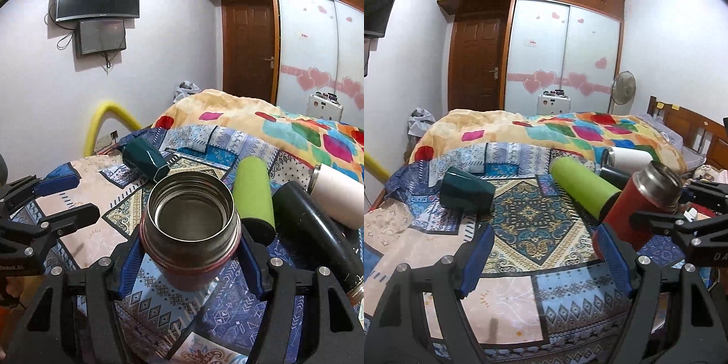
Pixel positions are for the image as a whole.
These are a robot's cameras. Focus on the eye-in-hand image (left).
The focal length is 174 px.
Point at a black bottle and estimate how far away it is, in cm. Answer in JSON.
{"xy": [317, 223], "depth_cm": 17.3}
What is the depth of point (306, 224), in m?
0.183
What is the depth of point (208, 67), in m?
2.135
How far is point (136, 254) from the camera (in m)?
0.090
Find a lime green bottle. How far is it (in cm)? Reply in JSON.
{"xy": [254, 193], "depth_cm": 22.0}
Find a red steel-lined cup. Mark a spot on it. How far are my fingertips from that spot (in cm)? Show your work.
Where the fingertips would meet: at (190, 233), depth ≈ 12.9 cm
Red steel-lined cup: at (190, 223), depth ≈ 11.5 cm
Ahead = object depth − fingertip depth = 11.5 − 12.9 = -1.4 cm
Right of the fingertips ≈ 0.0 cm
Down from the fingertips ≈ -1.1 cm
Distance = √(ahead² + right² + down²) = √((-1.4)² + 0.0² + (-1.1)²) = 1.8 cm
